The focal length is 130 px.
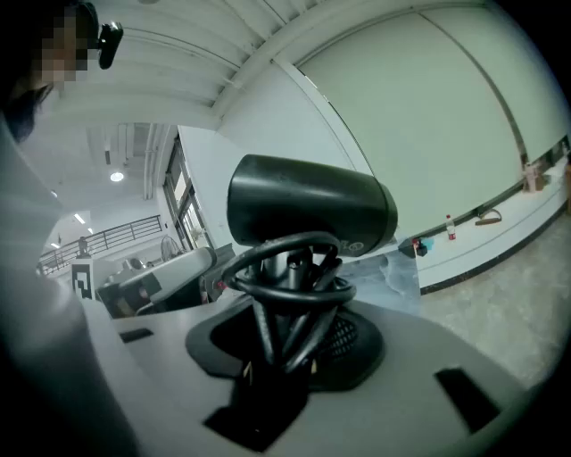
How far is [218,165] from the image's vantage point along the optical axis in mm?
1655

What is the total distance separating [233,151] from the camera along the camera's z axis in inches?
56.93

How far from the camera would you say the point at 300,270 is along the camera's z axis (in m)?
0.086

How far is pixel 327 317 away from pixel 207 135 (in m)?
2.440

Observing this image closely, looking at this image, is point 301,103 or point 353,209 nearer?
point 353,209

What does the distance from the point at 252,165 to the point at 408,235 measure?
1364 millimetres

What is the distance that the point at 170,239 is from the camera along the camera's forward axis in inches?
165.92

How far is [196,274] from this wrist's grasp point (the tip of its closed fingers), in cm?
8.4

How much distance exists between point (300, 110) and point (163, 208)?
234.16 inches

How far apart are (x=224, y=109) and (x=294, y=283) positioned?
2.091 meters

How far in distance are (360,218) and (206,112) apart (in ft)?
6.842

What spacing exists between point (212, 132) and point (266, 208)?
2231 mm

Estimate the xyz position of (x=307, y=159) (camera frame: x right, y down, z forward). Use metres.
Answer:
(0.179, -0.566, 1.047)

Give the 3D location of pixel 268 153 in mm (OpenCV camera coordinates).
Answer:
(-165, -714, 1215)

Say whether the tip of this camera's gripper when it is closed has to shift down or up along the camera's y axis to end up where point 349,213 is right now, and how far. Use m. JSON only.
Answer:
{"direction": "up", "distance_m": 0.063}

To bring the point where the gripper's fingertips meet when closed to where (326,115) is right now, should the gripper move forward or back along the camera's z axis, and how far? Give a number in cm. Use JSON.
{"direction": "forward", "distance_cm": 73.2}

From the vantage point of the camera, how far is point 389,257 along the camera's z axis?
45.5 centimetres

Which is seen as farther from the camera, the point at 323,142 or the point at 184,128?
the point at 184,128

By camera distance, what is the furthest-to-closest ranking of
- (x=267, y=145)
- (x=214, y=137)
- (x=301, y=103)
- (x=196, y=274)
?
(x=214, y=137), (x=267, y=145), (x=301, y=103), (x=196, y=274)

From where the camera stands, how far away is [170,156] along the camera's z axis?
3.323 meters

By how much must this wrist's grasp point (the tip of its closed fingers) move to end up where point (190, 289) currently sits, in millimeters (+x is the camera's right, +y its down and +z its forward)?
(-97, 15, 15)

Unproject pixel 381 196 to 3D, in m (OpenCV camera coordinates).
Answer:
(0.079, -0.025, 0.097)

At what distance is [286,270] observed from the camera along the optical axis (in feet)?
0.279

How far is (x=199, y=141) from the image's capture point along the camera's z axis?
1.768 m

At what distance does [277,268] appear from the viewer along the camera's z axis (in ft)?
0.285

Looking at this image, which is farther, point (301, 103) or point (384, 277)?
point (301, 103)

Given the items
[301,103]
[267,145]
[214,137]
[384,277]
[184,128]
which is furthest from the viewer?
[184,128]
